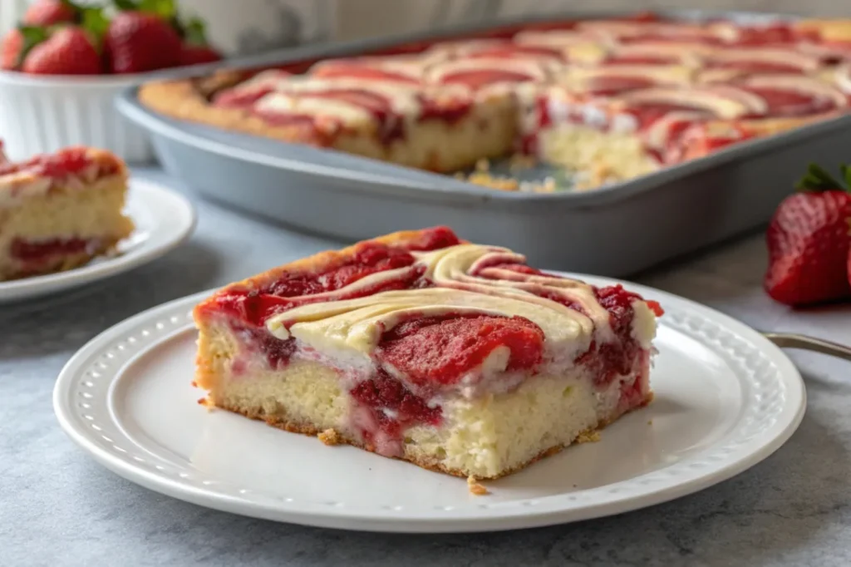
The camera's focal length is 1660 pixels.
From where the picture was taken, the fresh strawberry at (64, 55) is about 810mm away.
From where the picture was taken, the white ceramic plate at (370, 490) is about 444mm away.
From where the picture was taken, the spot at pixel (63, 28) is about 831mm away.
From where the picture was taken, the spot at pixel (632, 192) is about 580mm away.
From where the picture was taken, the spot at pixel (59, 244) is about 624mm away.
